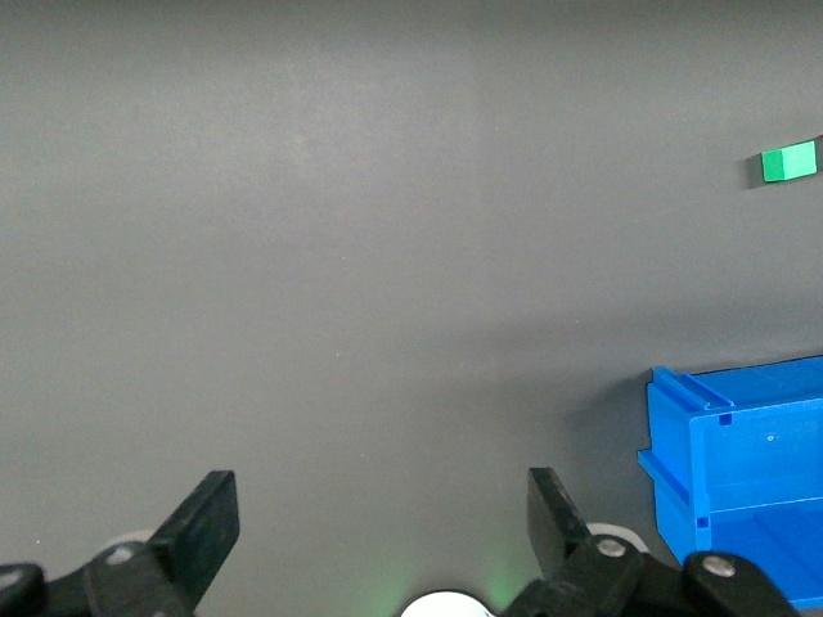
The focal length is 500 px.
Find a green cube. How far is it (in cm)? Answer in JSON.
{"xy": [788, 162], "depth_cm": 55.8}
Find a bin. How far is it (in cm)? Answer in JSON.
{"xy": [722, 451], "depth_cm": 65.8}
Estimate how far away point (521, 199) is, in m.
0.599
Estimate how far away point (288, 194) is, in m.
0.603
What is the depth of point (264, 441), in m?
0.668
